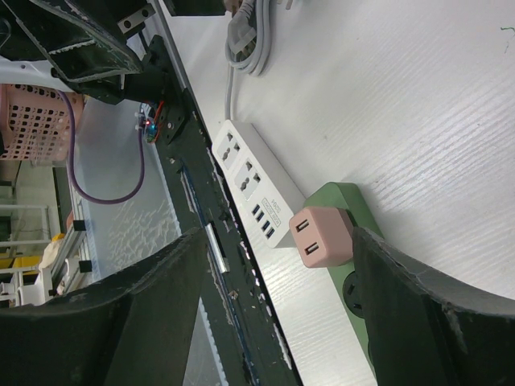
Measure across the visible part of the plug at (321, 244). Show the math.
True span ≈ 4.3 cm
Edges: (321, 207), (321, 267)
Apparent span = 267 - 207 = 60 px
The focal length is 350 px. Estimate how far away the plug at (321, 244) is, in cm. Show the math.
Depth = focal length × true span / apparent span = 350 × 4.3 / 60 = 25.1 cm
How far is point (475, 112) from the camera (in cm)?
23.9
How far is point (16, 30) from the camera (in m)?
0.330
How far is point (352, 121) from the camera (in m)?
0.310
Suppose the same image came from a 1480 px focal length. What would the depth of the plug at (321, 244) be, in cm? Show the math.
Depth = focal length × true span / apparent span = 1480 × 4.3 / 60 = 106.1 cm
